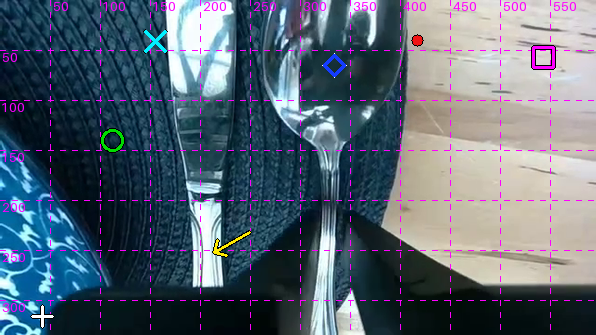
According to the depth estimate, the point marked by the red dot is 0.09 m from the camera.
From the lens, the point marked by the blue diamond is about 0.08 m away.
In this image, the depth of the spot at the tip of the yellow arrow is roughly 0.11 m.
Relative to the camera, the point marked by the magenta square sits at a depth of 0.09 m.
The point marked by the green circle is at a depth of 0.09 m.
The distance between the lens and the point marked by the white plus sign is 0.11 m.
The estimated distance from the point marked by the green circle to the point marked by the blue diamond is 0.07 m.
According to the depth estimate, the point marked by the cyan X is 0.08 m from the camera.
